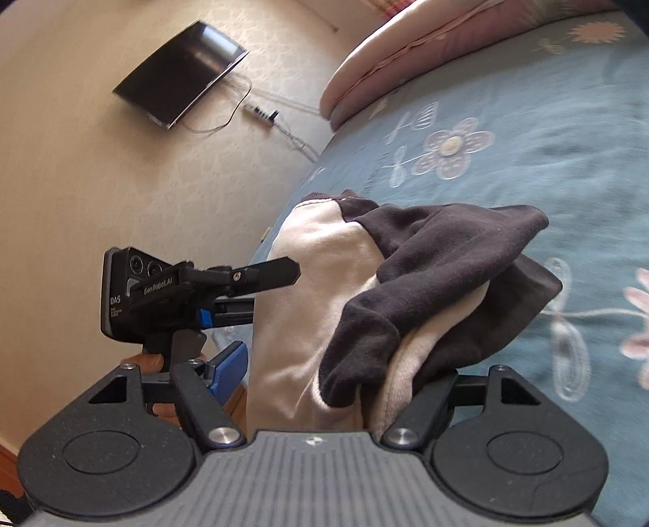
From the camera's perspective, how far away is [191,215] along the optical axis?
1456mm

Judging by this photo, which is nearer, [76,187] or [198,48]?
[76,187]

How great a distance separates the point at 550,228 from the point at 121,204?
1633 mm

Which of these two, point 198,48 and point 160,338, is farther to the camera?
point 198,48

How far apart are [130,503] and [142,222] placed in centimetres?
158.0

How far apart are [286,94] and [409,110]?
1.29 metres

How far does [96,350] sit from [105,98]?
1370mm

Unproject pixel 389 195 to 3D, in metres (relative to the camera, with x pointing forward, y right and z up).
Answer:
(0.574, 0.148, 0.164)

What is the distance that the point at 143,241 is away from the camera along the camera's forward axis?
4.404 ft

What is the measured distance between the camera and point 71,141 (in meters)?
1.08

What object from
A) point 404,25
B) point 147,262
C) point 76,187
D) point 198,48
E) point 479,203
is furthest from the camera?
point 198,48

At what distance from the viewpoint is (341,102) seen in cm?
113.6

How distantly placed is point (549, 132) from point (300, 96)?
1782mm

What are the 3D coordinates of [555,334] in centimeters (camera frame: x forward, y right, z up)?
(20.7, 22.0, -5.2)

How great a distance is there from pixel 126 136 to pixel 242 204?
0.78 m

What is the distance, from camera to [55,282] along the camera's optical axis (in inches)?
43.06

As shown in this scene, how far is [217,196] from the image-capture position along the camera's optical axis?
1.52 metres

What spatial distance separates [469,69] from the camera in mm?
561

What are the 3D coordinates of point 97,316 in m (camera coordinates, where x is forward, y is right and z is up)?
(1.223, -1.086, -0.192)

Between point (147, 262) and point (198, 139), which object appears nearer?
point (147, 262)

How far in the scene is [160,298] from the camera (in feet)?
0.76

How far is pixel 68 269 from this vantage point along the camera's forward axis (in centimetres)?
113.4

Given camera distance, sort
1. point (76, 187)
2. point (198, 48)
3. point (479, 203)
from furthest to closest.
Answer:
point (198, 48)
point (76, 187)
point (479, 203)
